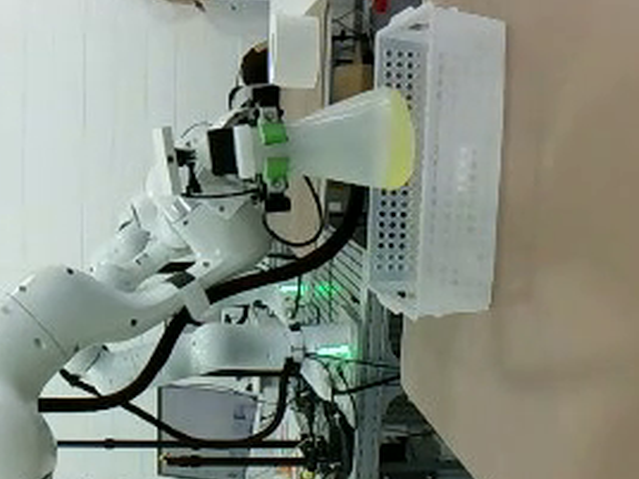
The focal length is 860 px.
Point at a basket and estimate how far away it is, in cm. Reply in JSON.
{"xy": [444, 165], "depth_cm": 75.4}
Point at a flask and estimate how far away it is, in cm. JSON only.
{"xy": [349, 141], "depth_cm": 82.4}
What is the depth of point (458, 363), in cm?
86.8
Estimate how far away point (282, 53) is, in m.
1.73
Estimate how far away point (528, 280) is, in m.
0.69
